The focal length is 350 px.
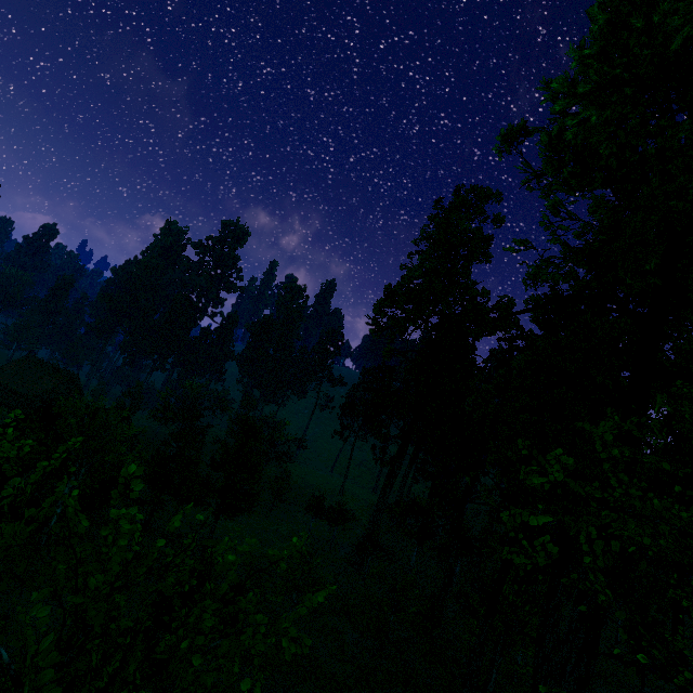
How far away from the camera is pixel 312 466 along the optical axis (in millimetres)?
73062

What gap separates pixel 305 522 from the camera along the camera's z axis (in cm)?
4791

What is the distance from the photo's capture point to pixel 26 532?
10.9ft

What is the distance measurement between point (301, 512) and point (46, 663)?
55307 millimetres

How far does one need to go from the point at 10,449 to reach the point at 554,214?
14.5 metres

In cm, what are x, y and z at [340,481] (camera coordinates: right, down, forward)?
(-119, 2702, 6944)

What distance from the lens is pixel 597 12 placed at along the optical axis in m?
7.00

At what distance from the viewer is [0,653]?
2.44m

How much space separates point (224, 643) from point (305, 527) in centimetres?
4475

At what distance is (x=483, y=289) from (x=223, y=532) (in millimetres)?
40270

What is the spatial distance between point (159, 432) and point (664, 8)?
80.3m

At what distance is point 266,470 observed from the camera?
2462 inches

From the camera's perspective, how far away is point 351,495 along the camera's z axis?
6078 cm

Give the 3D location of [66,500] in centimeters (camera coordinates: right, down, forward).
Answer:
(-301, 166, 373)

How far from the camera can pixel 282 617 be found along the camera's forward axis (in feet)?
15.9

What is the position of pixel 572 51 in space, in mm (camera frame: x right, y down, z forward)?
(5185, -6776, 7957)

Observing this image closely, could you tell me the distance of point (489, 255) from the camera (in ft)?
178
